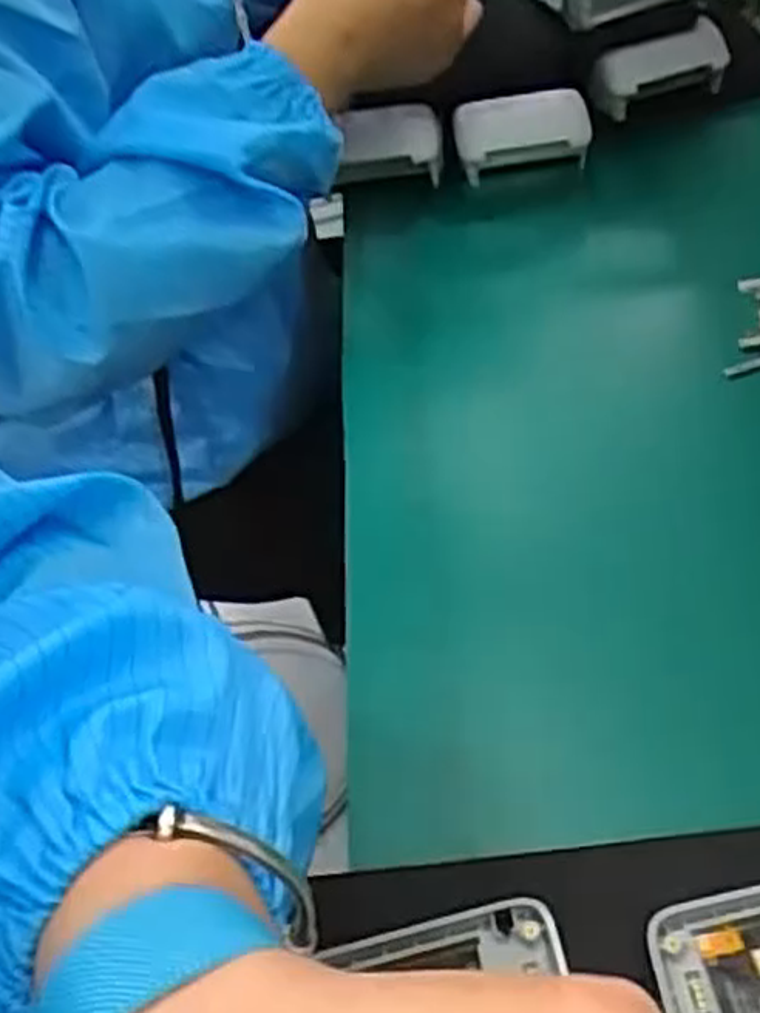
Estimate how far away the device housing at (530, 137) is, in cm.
63.1
